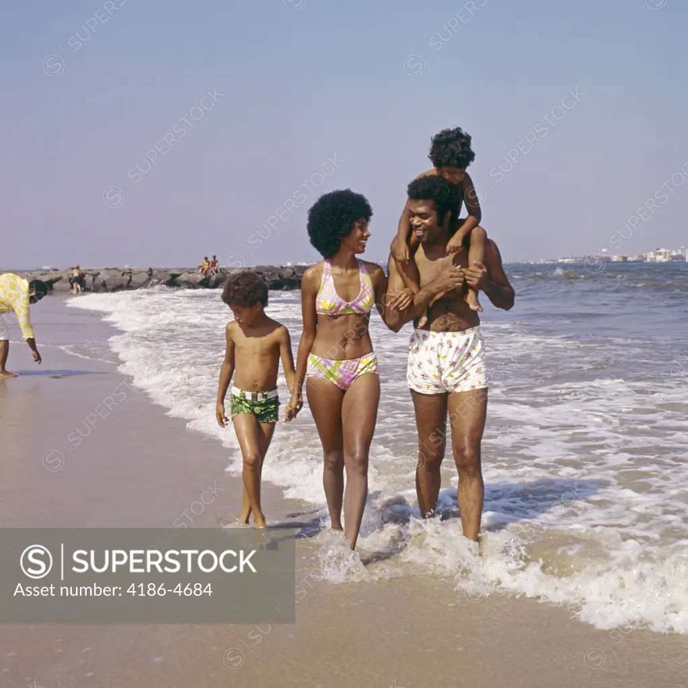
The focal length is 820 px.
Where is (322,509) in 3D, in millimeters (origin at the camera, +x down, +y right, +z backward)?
(1027, -134, -5062)

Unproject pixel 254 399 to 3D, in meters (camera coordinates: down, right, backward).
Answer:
(0.31, -0.50, -4.53)

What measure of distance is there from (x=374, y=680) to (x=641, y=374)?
8.13m

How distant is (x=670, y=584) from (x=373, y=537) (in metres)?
1.52

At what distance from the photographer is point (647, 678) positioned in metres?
3.00

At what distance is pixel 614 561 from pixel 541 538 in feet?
1.50

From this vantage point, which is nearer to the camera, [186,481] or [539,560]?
[539,560]

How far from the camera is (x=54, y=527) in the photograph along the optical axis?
15.0 ft

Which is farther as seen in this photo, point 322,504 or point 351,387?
point 322,504

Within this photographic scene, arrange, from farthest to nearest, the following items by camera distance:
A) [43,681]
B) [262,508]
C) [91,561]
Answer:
1. [262,508]
2. [91,561]
3. [43,681]

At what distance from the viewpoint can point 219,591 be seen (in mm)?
3811

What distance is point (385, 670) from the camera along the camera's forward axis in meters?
3.04

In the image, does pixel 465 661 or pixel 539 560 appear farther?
pixel 539 560

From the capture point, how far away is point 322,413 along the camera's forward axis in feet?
13.8

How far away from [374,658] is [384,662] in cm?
5

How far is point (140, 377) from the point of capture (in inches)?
411

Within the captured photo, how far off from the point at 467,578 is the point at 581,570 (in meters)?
0.58

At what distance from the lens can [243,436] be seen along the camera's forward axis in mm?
4504

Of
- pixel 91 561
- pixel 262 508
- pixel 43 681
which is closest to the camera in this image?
pixel 43 681

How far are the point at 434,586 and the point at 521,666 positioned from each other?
786 millimetres

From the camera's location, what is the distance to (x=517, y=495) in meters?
5.27

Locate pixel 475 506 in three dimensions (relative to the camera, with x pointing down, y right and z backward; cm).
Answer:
(83, 67, -416)

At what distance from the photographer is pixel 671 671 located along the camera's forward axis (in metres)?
3.04
